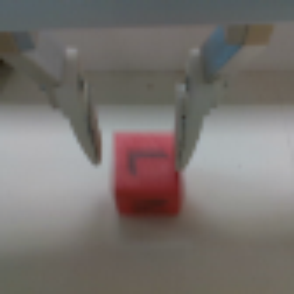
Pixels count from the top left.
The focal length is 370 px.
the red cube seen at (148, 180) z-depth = 18.4 cm
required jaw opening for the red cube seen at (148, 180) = 3.0 cm
